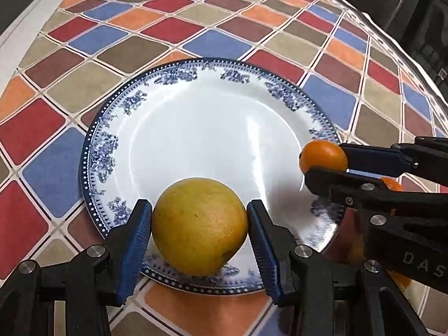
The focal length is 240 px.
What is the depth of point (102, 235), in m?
0.14
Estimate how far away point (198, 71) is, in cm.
24.4
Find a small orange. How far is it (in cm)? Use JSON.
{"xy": [324, 154], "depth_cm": 14.4}
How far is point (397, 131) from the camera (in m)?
0.23
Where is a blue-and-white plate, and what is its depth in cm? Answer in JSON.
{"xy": [229, 121], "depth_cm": 21.5}
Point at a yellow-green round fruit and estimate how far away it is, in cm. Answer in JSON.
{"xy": [198, 218], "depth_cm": 10.1}
